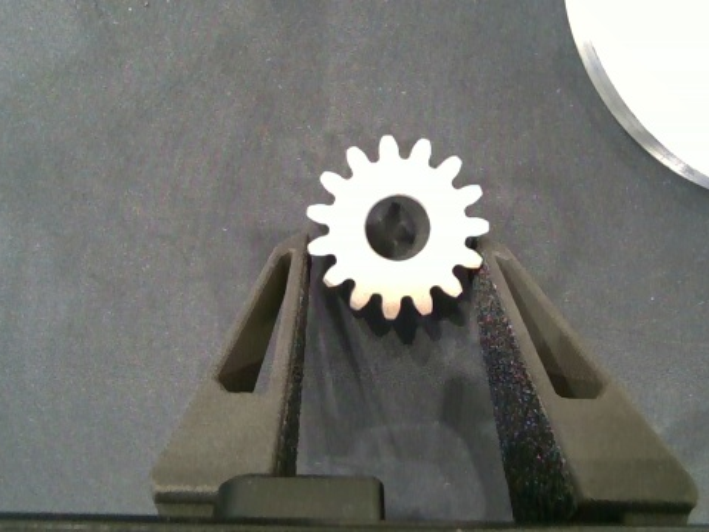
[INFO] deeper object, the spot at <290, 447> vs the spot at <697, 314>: spot at <697, 314>
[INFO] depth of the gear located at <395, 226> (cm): 13.4
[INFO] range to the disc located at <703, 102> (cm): 13.2
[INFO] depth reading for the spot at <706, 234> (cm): 14.3
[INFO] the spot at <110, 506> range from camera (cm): 13.8
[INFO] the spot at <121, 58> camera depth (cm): 13.0
